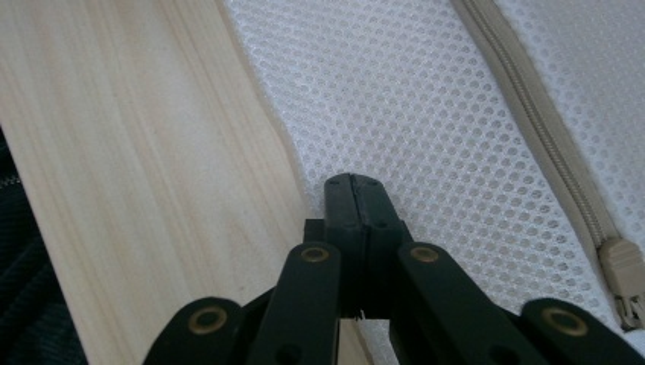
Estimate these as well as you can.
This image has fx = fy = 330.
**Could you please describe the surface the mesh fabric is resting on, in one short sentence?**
It is a light-coloured surface with a wood grain.

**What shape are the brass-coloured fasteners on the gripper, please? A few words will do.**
Round, like small rings

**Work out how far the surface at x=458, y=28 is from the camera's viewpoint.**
11.8 centimeters from the camera.

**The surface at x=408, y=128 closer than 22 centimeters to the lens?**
Yes

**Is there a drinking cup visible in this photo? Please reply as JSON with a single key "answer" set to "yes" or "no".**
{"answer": "no"}

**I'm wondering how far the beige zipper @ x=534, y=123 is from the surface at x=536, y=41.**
My estimate is 2.9 centimeters.

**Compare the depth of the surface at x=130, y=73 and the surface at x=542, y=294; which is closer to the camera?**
The surface at x=542, y=294 is closer.

